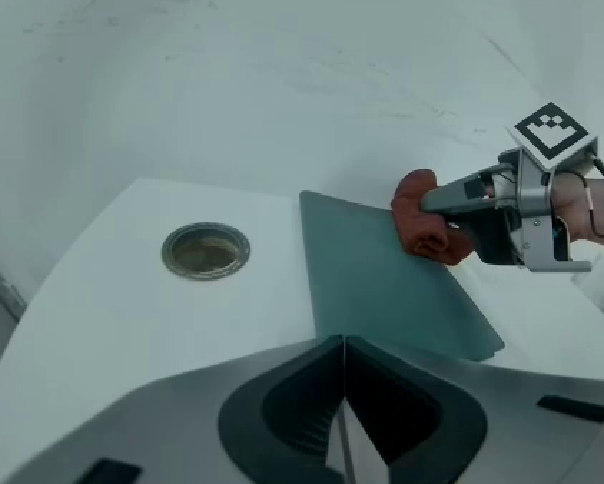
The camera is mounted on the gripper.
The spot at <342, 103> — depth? 231 mm
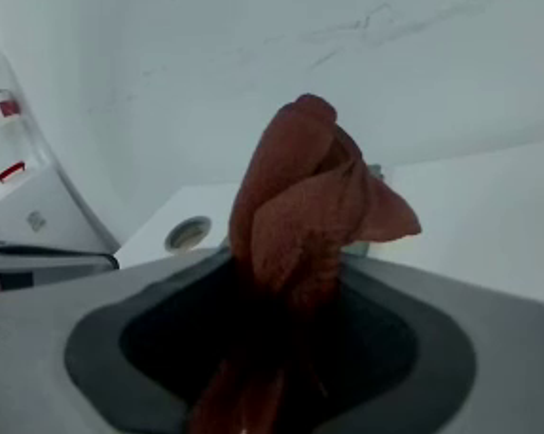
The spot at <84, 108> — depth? 579 mm
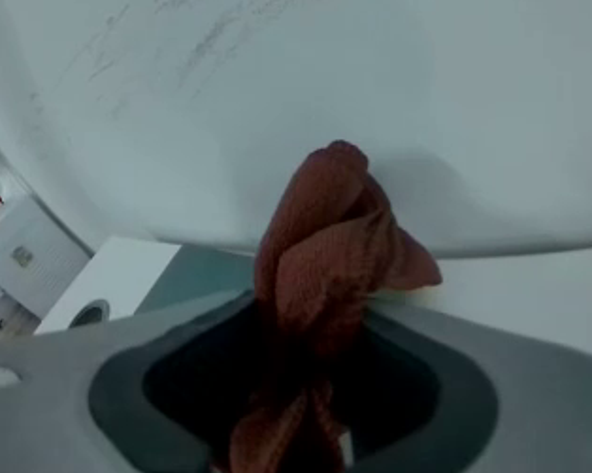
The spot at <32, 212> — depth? 753 mm
